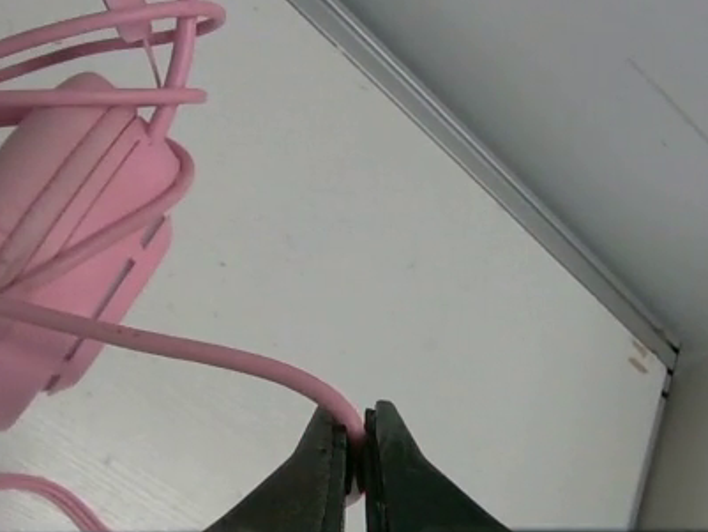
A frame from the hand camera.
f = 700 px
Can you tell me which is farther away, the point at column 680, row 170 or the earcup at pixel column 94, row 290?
the point at column 680, row 170
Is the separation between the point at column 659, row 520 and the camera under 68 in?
yes
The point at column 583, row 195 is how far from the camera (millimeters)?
~690 mm
